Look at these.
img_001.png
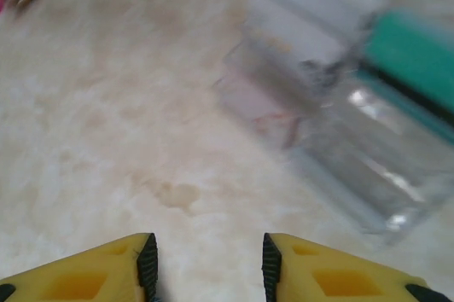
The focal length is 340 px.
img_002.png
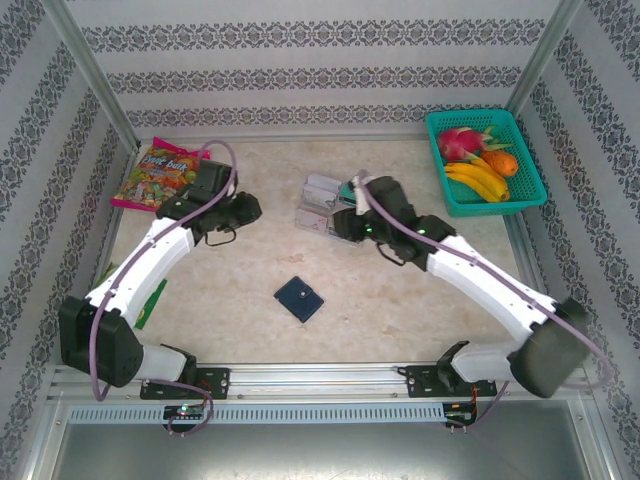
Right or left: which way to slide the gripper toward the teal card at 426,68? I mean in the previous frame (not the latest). Right.
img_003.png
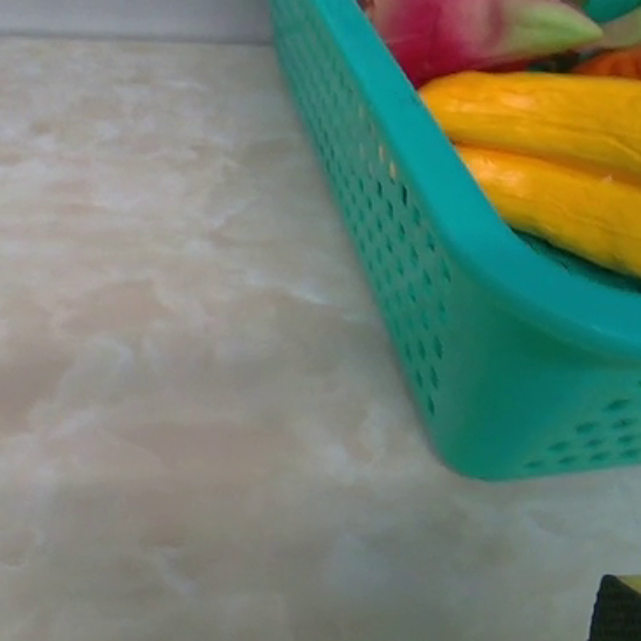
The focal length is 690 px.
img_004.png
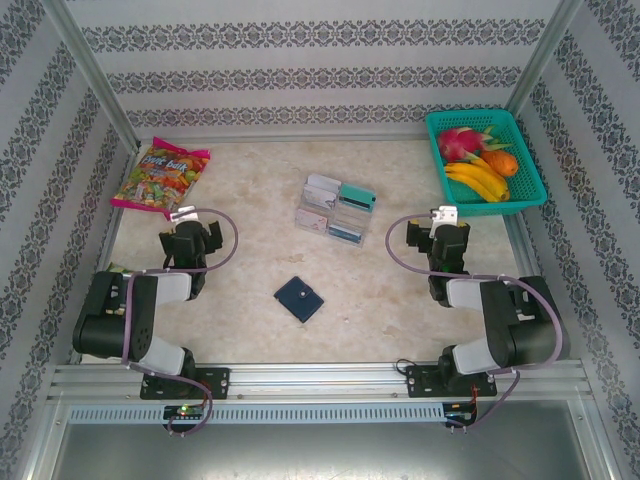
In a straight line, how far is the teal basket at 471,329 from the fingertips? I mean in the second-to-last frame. ~91 mm.
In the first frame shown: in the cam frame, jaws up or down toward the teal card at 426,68 Up.
